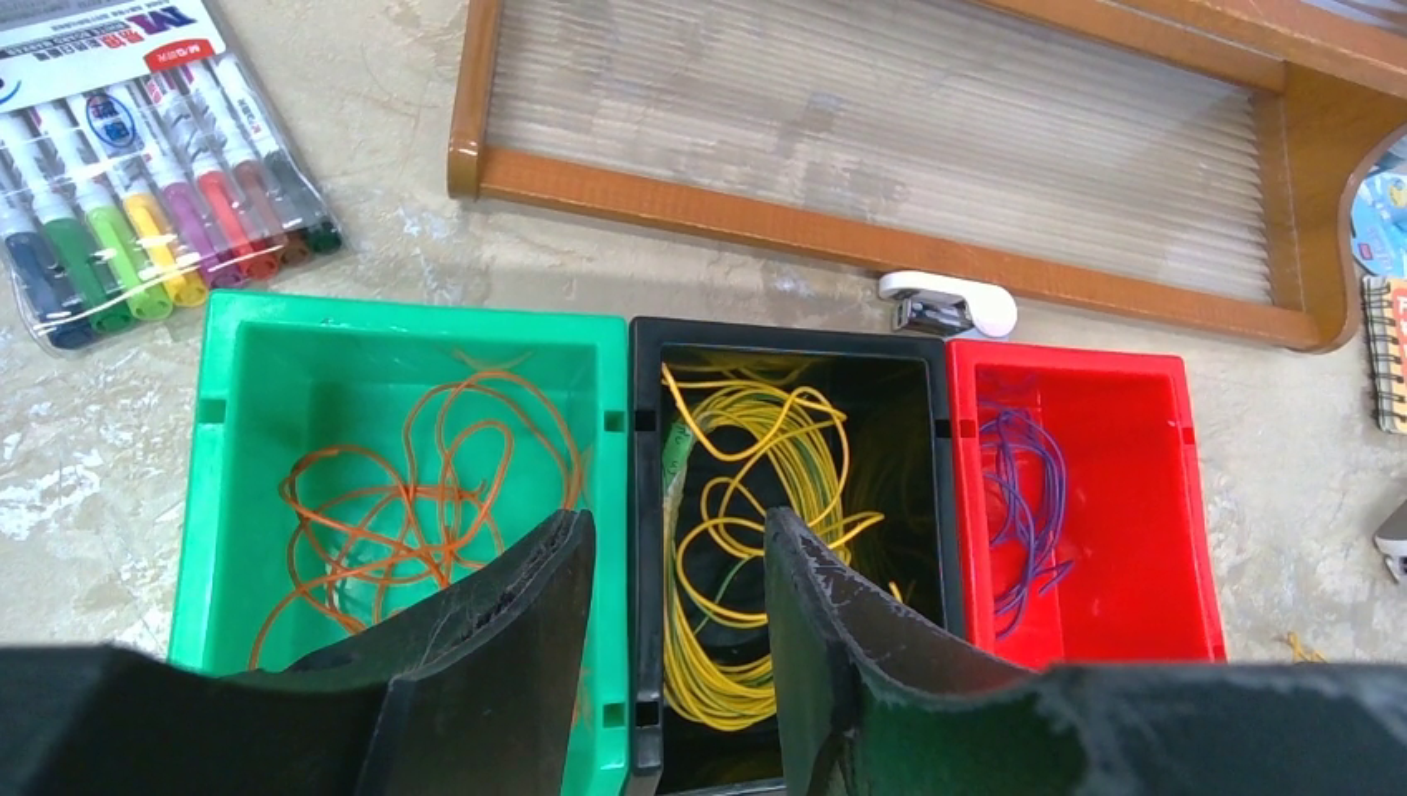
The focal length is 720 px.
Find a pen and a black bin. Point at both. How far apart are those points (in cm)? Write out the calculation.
Pen: at (301, 206), depth ≈ 27.2 cm
Black bin: at (876, 372), depth ≈ 27.1 cm
Gap across the image ≈ 23.0 cm
Depth gap = 27.2 - 27.1 = 0.1 cm
Straight-line distance = √(gap across the image² + depth gap²) = √(23.0² + 0.1²) = 23.0 cm
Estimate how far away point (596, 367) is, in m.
0.230
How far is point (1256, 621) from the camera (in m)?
0.394
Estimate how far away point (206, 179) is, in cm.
26.5
